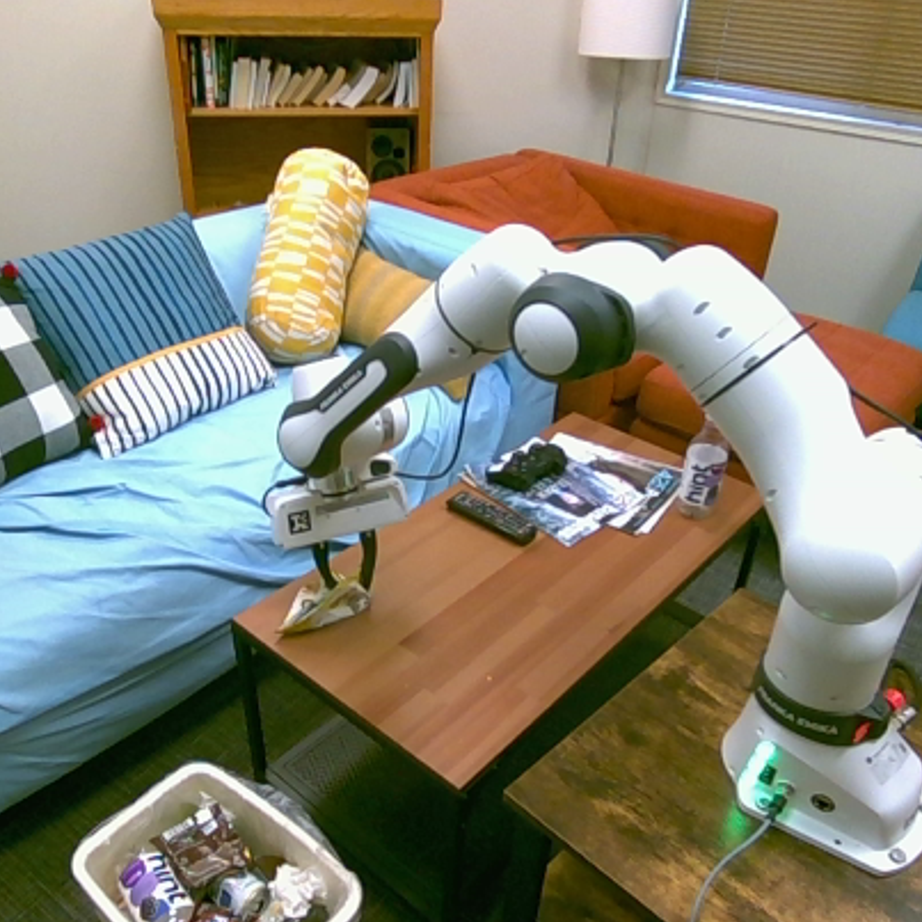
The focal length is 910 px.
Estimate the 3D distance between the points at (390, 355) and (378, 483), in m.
0.314
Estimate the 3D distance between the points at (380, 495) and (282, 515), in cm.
14.5
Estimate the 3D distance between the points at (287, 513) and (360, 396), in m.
0.280
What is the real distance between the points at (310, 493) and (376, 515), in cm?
10.5
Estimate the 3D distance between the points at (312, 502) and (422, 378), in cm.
32.6
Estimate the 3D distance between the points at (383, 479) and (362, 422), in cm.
23.5
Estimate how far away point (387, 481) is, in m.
1.288
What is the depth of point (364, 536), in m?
1.316
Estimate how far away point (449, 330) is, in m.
0.976
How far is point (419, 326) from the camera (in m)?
0.991
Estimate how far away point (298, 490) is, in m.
1.268
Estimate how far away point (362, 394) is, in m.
1.035
